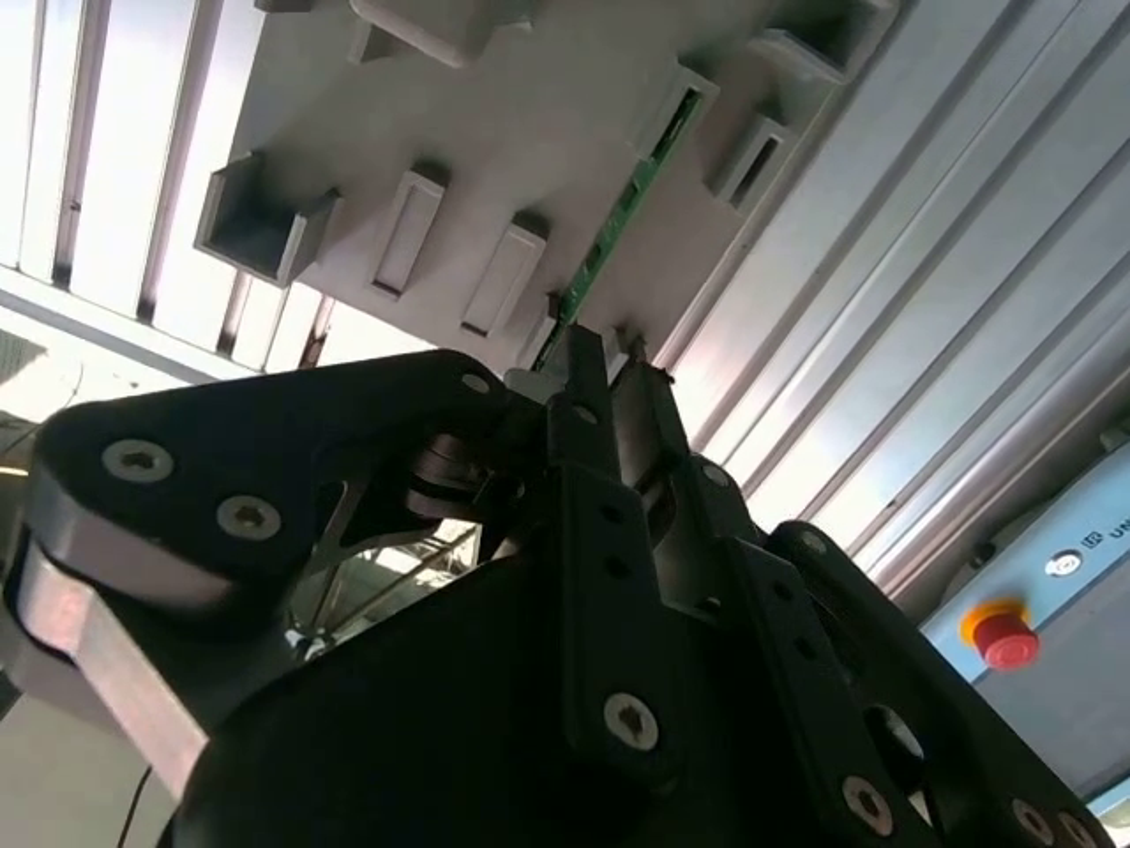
- Which half of a non-mirrored copy of this photo contains the red button located at column 1007, row 643, left or right?
A. right
B. left
- A.
- If you subtract the horizontal image position of the green strip located at column 648, row 168 from that of the red button located at column 1007, row 643, measured from the left edge, is the result positive?
A. no
B. yes
- B.
